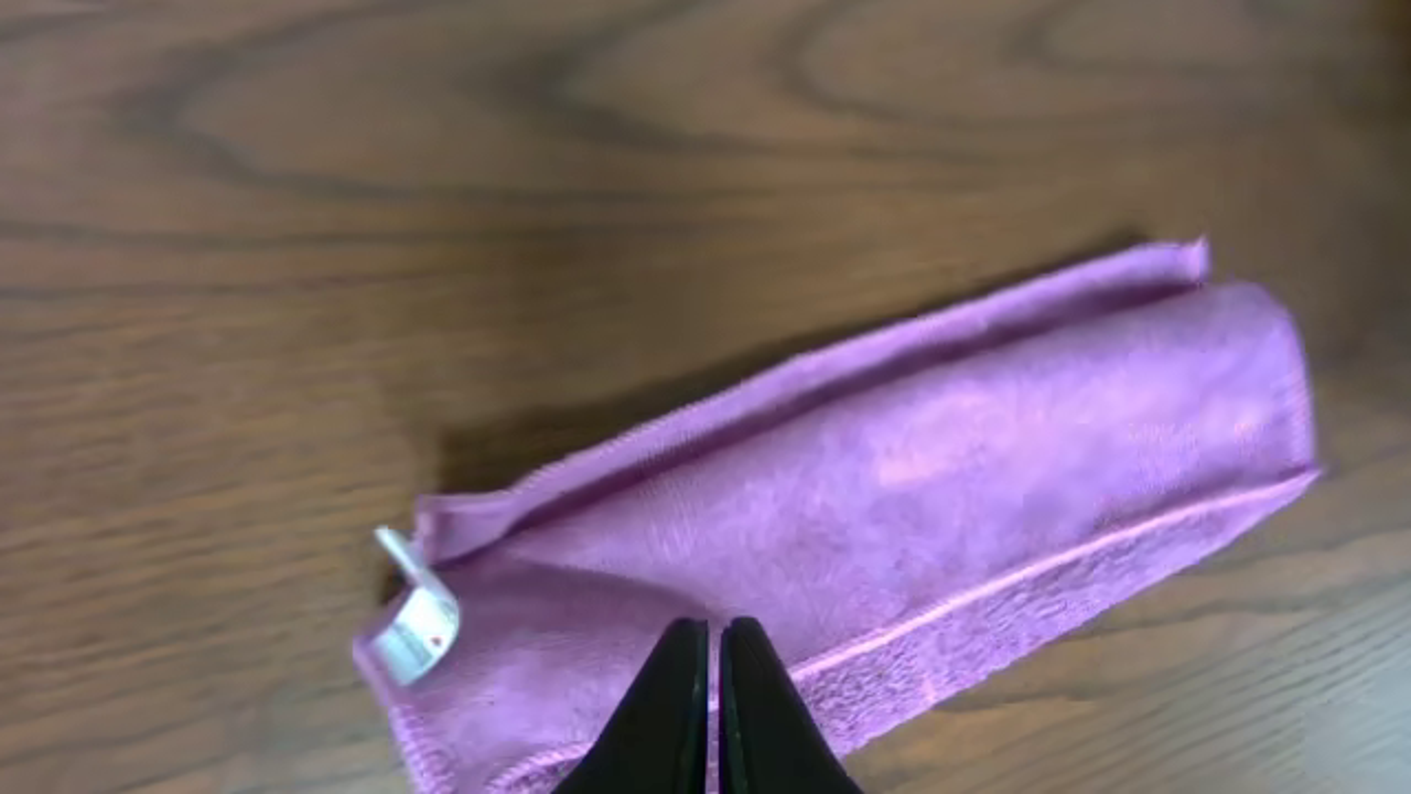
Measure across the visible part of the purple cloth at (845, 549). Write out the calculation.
Physical size: about 11.8 cm
Edges: (777, 367), (909, 718)
Size in pixels = sqrt((909 - 777)^2 + (718 - 367)^2) = 375 px
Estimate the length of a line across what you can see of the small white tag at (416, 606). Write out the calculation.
Physical size: about 2.9 cm
Edges: (412, 681), (419, 557)
Size in pixels = sqrt((419 - 412)^2 + (681 - 557)^2) = 124 px
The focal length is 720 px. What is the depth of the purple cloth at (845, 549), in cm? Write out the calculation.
Depth = focal length * physical size / size in pixels = 720 * 11.8 / 375 = 22.7 cm
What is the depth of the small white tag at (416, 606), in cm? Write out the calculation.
Depth = focal length * physical size / size in pixels = 720 * 2.9 / 124 = 16.8 cm
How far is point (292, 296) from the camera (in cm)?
21.1
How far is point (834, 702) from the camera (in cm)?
21.5
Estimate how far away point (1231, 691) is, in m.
0.260
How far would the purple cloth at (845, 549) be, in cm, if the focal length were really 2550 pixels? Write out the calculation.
Depth = focal length * physical size / size in pixels = 2550 * 11.8 / 375 = 80.2 cm
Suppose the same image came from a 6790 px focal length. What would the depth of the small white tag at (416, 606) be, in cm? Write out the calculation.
Depth = focal length * physical size / size in pixels = 6790 * 2.9 / 124 = 158.8 cm
